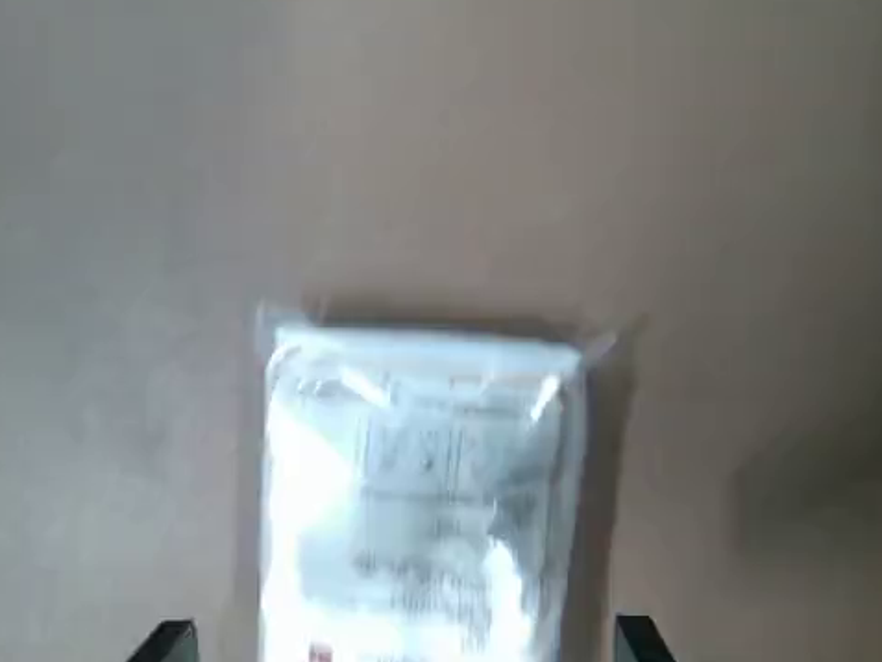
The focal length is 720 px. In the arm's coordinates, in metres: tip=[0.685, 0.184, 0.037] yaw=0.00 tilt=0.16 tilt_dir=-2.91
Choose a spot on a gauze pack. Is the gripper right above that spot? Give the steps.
Gauze pack: pixel (413, 520)
Going straight down, the gripper lands at: (427, 591)
Gap right in the image ≈ -0.003 m
Gap up in the image ≈ 0.017 m
Image right, in the arm's axes = (cos(yaw), sin(yaw)) = (cos(0.00), sin(0.00)) = (1.000, 0.000)
Image up, in the arm's axes = (-sin(yaw), cos(yaw)) = (0.000, 1.000)
Move = gap right * image right + gap up * image up = -0.003 * (1.000, 0.000) + 0.017 * (0.000, 1.000) = (-0.003, 0.017) m
New position = tip + move = (0.685, 0.184) + (-0.003, 0.017) = (0.682, 0.201) m
Distance to move = sqrt((-0.003)^2 + 0.017^2) = 0.017 m
Lined up (within 0.02 m)? 0.017 < 0.02, so yes
